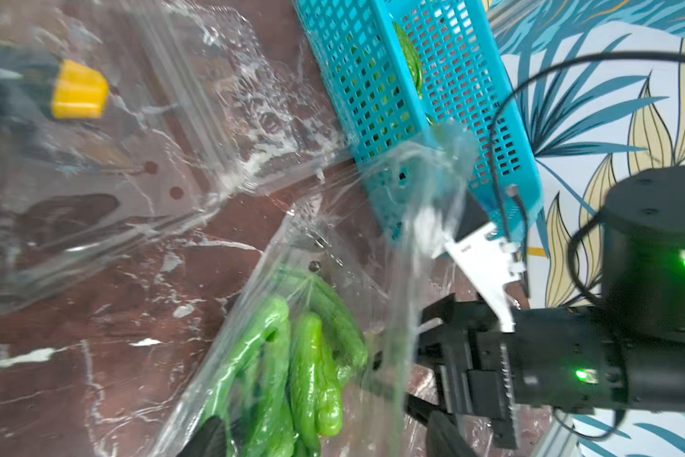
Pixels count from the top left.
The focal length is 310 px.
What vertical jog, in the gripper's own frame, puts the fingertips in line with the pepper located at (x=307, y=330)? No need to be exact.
63 mm down

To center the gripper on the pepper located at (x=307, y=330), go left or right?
left

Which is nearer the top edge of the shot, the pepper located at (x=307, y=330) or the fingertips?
the pepper located at (x=307, y=330)

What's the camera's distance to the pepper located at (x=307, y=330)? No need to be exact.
around 226 mm

